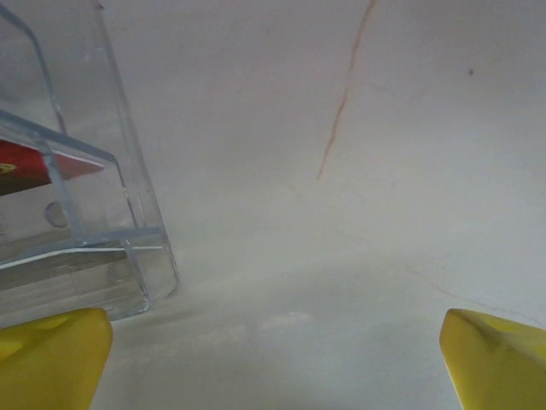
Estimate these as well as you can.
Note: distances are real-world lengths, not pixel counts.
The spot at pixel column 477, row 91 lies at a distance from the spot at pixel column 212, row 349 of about 133 millimeters.
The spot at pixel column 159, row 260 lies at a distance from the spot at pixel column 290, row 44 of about 85 millimeters.
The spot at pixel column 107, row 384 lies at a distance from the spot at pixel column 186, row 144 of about 93 millimeters.
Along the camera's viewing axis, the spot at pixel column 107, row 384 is 122 millimeters out.
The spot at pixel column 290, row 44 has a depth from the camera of 110 millimeters.
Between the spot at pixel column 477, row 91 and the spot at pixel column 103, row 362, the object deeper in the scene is the spot at pixel column 477, row 91.
